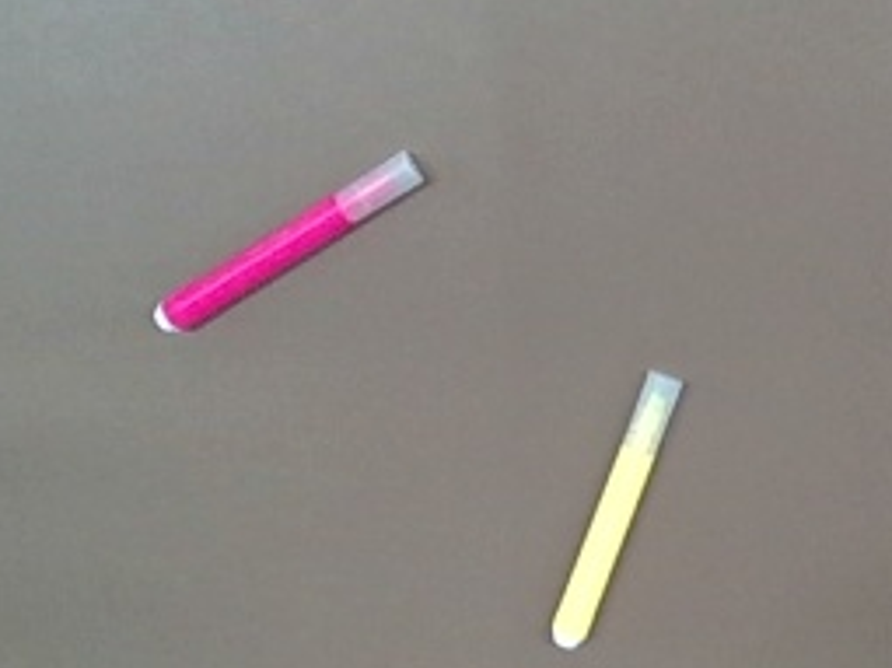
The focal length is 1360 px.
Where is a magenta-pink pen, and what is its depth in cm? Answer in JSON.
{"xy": [369, 194], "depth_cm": 57.9}
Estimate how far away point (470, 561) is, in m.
0.616
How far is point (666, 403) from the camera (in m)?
0.595
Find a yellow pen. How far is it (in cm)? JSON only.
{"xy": [655, 403], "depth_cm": 59.5}
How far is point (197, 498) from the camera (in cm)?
61.5
